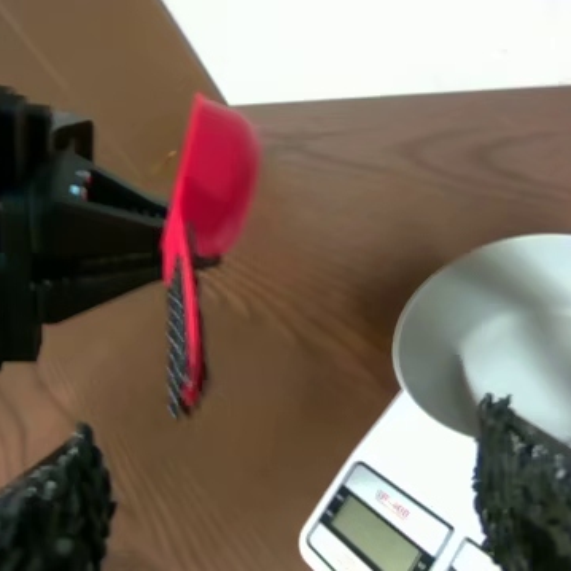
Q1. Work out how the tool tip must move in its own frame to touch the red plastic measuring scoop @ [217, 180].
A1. 2.0 cm left; 2.8 cm up; 10.7 cm forward.

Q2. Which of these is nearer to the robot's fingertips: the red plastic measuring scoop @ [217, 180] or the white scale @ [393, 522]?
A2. The red plastic measuring scoop.

